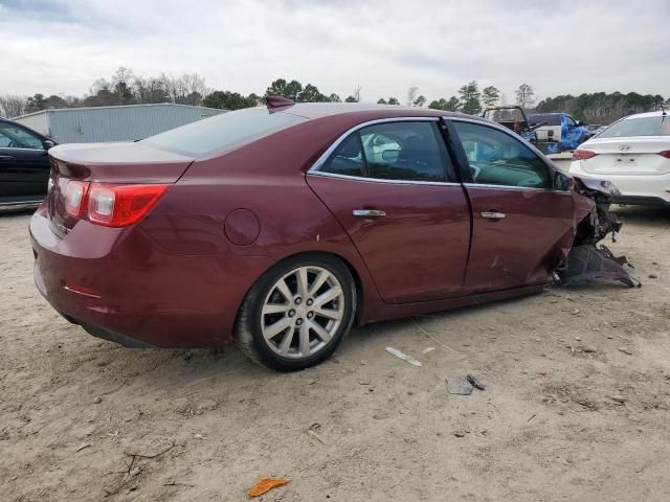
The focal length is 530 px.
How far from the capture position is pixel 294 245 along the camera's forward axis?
2738 millimetres

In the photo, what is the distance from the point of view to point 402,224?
10.5ft

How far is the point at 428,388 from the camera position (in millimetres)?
2898

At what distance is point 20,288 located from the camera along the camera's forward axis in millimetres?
4527

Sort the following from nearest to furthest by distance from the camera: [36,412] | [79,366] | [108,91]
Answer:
[36,412] → [79,366] → [108,91]

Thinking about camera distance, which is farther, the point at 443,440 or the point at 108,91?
the point at 108,91

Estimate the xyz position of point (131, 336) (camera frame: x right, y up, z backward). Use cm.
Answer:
(-98, -41, -255)

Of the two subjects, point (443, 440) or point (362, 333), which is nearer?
point (443, 440)

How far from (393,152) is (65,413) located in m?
2.31

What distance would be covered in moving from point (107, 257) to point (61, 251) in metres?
0.32

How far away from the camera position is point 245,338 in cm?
278

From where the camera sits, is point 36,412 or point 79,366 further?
point 79,366

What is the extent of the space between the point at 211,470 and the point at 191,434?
29 cm

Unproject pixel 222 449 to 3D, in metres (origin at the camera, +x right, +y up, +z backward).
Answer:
(-0.50, -0.88, -2.36)

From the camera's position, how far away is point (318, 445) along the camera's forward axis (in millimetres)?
2404

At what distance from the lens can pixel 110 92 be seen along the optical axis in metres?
63.9

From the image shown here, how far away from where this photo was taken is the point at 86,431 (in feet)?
8.12

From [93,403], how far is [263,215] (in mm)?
1290

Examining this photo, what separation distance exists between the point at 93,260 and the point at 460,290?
91.7 inches

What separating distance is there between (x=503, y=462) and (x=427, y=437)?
344mm

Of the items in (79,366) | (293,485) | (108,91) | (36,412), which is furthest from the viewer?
(108,91)

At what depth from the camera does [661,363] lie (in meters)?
3.24

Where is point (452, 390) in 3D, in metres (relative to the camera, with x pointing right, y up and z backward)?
(0.64, -0.76, -2.88)
